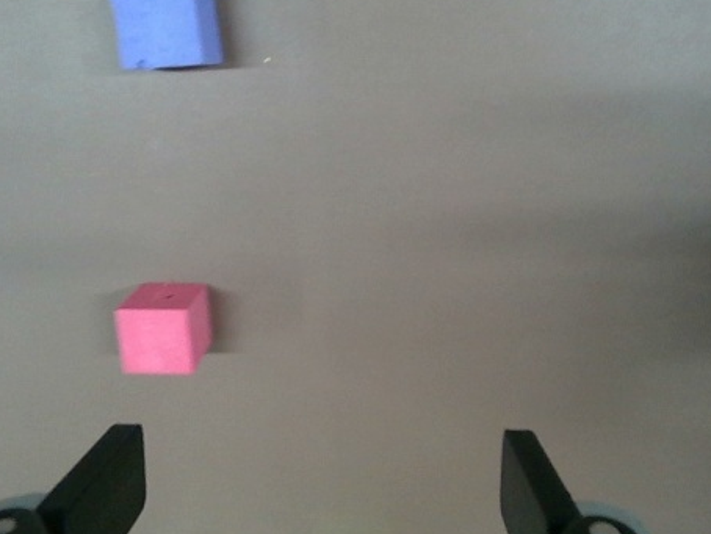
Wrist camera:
Operator: Swiping the purple-blue cube located at (166,25) toward the gripper: right or left, from the camera's view?
Robot: Right
Operator: Would a small rightward step of the gripper, as seen by the wrist camera, shrink its side-to-side gap to the red-pink cube located at (165,329)?
Robot: No
Operator: Which gripper side, right or left, should face away from the purple-blue cube located at (166,25) for a sideways push, as the camera sees it?
Robot: Right
